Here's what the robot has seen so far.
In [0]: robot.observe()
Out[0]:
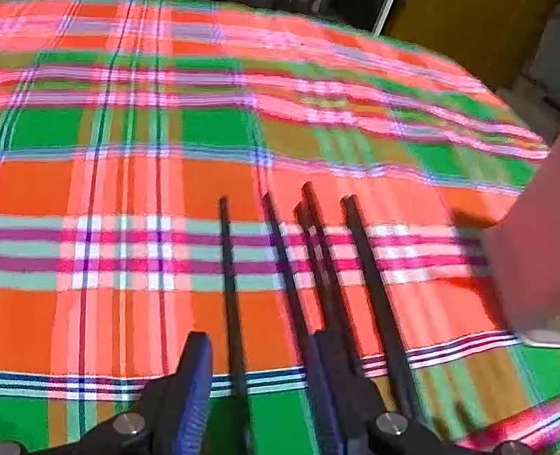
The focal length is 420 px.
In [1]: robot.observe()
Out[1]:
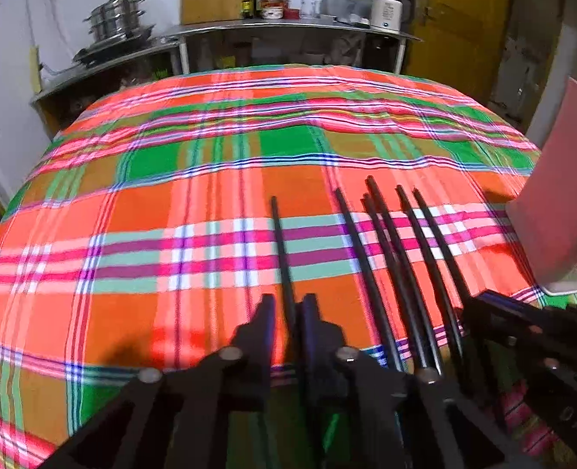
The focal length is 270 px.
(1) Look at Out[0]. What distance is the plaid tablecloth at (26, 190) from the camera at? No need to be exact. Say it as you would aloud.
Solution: Nineteen centimetres.
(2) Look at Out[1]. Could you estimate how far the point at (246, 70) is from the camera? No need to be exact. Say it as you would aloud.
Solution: Thirty-seven centimetres.
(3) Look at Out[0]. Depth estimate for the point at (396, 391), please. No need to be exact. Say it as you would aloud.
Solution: Eighteen centimetres.
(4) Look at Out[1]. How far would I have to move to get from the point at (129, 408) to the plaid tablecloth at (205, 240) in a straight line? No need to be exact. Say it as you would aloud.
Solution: Ten centimetres.
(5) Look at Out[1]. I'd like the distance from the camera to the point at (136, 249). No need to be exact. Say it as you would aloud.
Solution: Fourteen centimetres.
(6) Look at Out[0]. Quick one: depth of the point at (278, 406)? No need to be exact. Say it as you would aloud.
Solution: Seventeen centimetres.
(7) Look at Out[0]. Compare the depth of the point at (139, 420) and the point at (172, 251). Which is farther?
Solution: The point at (172, 251).
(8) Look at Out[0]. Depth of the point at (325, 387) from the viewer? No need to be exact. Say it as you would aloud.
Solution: Nine centimetres.
